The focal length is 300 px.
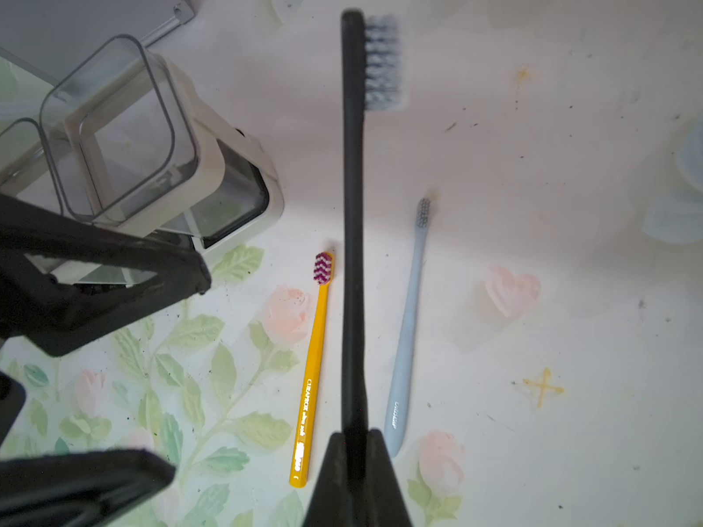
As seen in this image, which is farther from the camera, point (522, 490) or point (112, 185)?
point (522, 490)

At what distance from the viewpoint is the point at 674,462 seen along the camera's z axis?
0.187m

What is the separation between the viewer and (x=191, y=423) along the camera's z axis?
265 millimetres

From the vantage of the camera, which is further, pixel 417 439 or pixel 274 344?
pixel 274 344

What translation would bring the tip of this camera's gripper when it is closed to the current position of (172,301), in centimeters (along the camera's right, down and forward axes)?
(-7.1, -4.0, 2.2)

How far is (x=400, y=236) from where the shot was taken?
0.236m

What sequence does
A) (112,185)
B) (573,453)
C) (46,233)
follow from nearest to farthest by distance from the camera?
(46,233)
(112,185)
(573,453)

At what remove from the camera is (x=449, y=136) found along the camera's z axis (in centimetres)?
23.3

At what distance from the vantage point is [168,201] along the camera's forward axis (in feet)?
0.548

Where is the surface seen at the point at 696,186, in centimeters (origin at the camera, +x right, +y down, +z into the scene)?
(22.8, -4.7, 19.6)

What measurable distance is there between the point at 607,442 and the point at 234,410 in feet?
0.934

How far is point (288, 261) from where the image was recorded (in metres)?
0.255

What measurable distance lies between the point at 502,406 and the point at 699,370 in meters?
0.123

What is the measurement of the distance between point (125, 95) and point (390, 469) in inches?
9.03

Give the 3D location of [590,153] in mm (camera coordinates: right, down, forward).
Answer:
(170, -72, 211)

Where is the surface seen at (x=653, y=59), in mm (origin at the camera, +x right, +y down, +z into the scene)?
(207, -130, 207)

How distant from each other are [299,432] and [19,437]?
0.325 m

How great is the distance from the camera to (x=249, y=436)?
0.252 m

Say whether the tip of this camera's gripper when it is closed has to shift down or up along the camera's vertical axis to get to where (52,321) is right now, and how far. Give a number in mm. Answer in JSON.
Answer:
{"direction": "up", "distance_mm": 34}

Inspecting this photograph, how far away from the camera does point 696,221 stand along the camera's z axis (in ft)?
0.639

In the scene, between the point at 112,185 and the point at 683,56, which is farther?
the point at 683,56

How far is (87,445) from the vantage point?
0.289 m

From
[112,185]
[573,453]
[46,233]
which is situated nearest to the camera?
[46,233]

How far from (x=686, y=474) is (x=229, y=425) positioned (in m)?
0.334

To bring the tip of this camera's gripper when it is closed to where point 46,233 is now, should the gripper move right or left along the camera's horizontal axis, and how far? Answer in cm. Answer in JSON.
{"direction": "left", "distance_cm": 9.5}

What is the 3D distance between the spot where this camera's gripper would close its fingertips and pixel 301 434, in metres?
0.164

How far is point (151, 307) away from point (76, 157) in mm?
130
